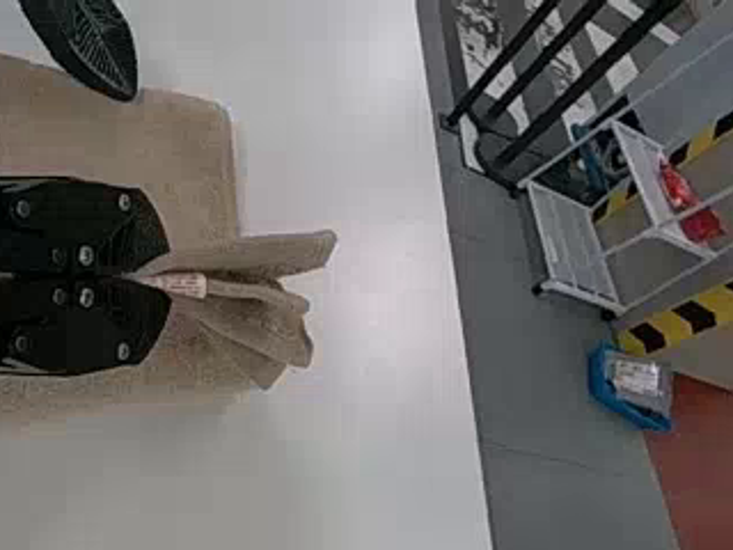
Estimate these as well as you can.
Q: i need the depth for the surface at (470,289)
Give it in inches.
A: 69.6in.
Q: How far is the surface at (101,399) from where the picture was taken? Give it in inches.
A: 11.1in.
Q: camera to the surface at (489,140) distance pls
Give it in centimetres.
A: 231.4cm.
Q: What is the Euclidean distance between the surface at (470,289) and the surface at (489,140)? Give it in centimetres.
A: 88.5cm.
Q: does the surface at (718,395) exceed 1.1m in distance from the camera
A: Yes.
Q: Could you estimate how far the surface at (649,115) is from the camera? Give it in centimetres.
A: 219.3cm.
